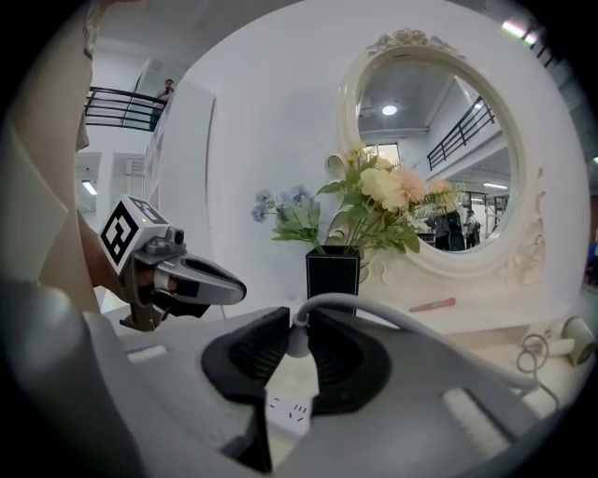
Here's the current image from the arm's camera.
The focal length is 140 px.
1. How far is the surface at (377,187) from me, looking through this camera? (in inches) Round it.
7
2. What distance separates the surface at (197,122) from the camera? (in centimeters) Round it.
56
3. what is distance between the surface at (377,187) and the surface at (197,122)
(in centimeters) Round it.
98
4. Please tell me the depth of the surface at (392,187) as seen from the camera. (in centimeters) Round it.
16
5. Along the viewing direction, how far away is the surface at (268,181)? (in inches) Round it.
18
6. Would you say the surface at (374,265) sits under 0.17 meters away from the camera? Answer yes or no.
No
